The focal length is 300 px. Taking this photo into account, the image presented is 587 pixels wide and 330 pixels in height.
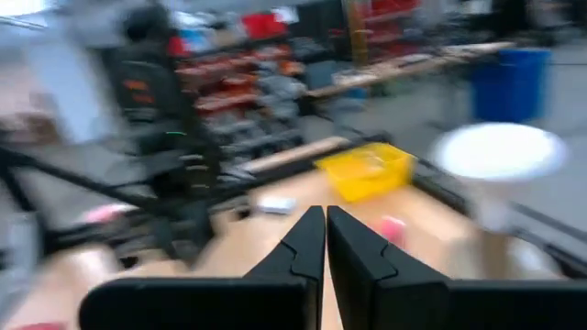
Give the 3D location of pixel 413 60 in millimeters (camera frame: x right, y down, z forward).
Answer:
(1028, -920, 2553)

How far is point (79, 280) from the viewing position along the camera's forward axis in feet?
1.70

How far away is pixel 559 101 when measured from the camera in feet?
9.59

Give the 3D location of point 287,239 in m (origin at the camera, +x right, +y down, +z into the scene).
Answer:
(-0.002, 0.019, 0.076)

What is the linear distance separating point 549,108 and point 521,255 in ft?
11.08

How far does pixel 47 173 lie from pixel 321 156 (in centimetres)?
59.3

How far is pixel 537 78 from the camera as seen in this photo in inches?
101.40

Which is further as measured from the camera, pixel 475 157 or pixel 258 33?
pixel 258 33

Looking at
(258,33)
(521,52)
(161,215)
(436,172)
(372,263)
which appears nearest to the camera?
(372,263)

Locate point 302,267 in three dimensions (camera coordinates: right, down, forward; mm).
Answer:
(2, 21, 62)

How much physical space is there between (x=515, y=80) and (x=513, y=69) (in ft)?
0.32

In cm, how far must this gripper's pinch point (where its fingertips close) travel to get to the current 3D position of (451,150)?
23.5

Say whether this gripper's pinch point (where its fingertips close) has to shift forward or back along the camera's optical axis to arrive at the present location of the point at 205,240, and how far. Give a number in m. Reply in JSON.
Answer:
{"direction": "forward", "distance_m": 0.237}

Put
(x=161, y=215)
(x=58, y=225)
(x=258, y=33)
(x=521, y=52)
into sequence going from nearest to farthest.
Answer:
(x=161, y=215), (x=58, y=225), (x=258, y=33), (x=521, y=52)

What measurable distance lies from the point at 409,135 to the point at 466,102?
813 millimetres

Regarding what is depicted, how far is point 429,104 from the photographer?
3.73m

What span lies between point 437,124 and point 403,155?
2.83 metres

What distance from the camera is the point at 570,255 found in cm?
32.6

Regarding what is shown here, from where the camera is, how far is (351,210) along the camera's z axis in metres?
0.54

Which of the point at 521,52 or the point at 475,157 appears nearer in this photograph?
the point at 475,157

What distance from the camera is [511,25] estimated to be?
3.97 meters

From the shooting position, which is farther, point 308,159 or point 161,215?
point 308,159

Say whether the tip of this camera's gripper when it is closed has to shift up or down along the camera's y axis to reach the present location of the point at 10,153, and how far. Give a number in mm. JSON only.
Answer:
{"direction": "up", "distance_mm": 42}

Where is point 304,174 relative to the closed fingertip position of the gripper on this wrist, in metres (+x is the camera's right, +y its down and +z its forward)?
(0.015, 0.002, 0.618)

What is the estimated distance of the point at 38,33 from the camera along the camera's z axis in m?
3.75

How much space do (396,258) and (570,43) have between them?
6.32 meters

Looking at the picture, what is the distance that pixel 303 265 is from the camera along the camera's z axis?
6.2 cm
